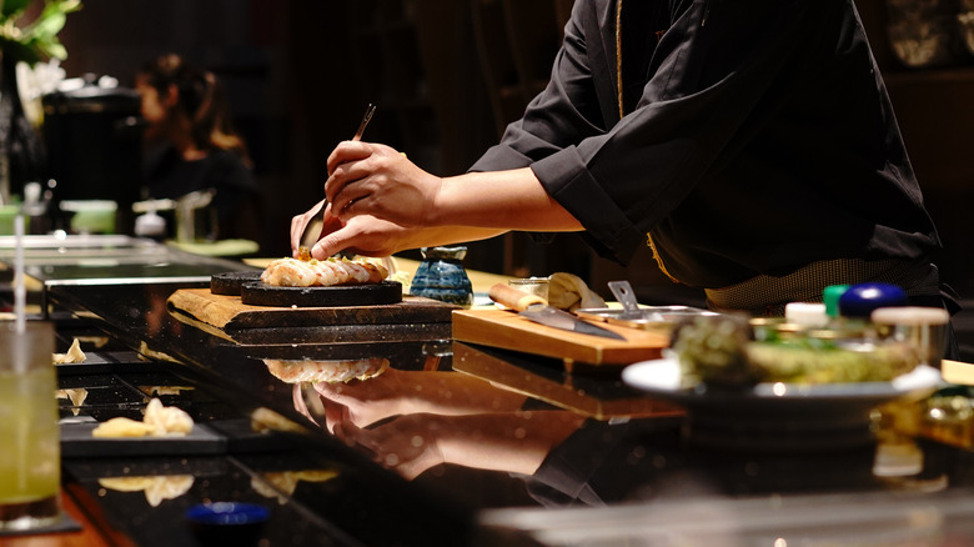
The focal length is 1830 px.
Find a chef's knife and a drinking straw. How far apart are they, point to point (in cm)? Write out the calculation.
Chef's knife: at (545, 311), depth: about 182.6 cm
Drinking straw: at (19, 277), depth: about 149.9 cm
Difference across the image: about 44.4 cm
Depth difference = 182.6 - 149.9 = 32.7 cm
Total distance = sqrt(difference across the image^2 + depth difference^2) = sqrt(44.4^2 + 32.7^2) = 55.1 cm
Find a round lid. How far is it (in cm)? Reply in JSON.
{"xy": [90, 98], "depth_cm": 495.1}
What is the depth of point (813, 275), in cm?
215.4
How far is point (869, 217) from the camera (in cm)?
215.7
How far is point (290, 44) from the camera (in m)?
6.83
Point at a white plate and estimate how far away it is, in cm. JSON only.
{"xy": [779, 392], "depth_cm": 134.6}
